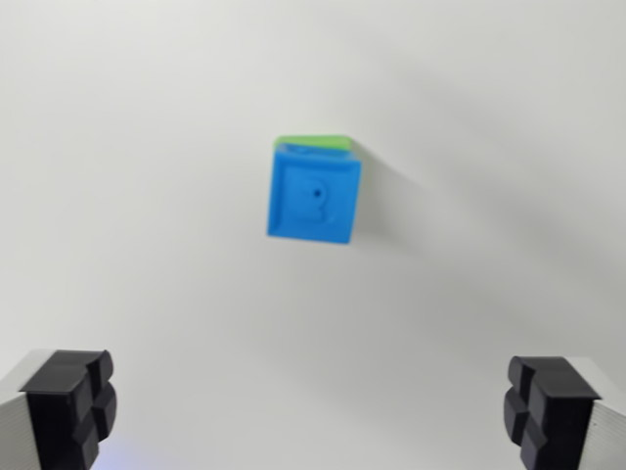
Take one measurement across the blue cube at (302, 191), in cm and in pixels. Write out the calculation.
Physical size ≈ 5.3 cm
Edge pixels: (270, 188), (356, 198)
Apparent size = √((356 − 270)² + (198 − 188)²) = 87 px
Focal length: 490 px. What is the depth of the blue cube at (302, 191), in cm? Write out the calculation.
Distance from the camera = focal length × physical size / apparent size = 490 × 5.3 / 87 = 29.9 cm
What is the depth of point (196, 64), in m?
0.380
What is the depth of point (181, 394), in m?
0.458
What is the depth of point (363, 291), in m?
0.433
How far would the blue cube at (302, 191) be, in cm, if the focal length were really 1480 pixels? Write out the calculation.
Distance from the camera = focal length × physical size / apparent size = 1480 × 5.3 / 87 = 90.2 cm
